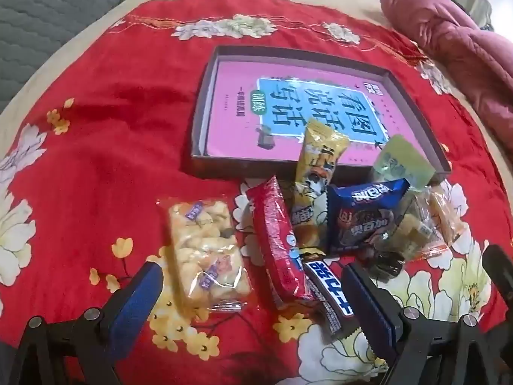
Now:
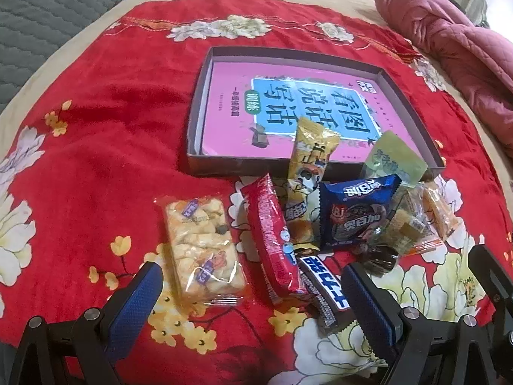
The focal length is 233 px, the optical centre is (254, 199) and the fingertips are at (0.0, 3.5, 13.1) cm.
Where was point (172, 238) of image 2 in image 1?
[175, 241]
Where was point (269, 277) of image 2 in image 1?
[275, 283]
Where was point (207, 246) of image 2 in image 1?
[211, 250]
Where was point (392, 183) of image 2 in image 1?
[401, 187]
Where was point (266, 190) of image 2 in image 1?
[272, 193]
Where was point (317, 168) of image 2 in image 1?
[325, 171]
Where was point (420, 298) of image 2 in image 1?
[425, 304]
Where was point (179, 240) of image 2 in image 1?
[182, 243]
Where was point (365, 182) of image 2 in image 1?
[373, 186]
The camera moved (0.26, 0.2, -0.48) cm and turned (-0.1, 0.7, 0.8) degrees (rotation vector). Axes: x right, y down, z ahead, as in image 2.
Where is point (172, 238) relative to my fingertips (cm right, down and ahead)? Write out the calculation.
Match in image 1: (175, 241)
Lens distortion: small
Without the rotation = (175, 241) rotated by (0.1, -0.7, -0.8) degrees = (172, 242)
Parallax in y = 242 - 238 = 4 px, too small to triangulate
Depth ≈ 15.7 cm
Right of the camera ≈ -5.8 cm
Down from the camera ≈ 2.8 cm
From the fingertips = (right, down, depth) - fingertips = (-5.8, 2.8, 15.7) - (0.0, 3.5, 13.1) = (-5.8, -0.7, 2.6) cm
If I closed now, would that point be between the fingertips? no
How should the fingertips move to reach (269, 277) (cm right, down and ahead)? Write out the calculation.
Match in image 1: (275, 283)
Lens distortion: small
Without the rotation = (275, 283) rotated by (0.1, -0.7, -0.8) degrees = (273, 282)
Parallax in y = 282 - 277 = 5 px, too small to triangulate
Depth ≈ 15.8 cm
Right of the camera ≈ 1.1 cm
Down from the camera ≈ 5.5 cm
From the fingertips = (right, down, depth) - fingertips = (1.1, 5.5, 15.8) - (0.0, 3.5, 13.1) = (1.1, 2.0, 2.7) cm
If I closed now, would that point be between the fingertips? no
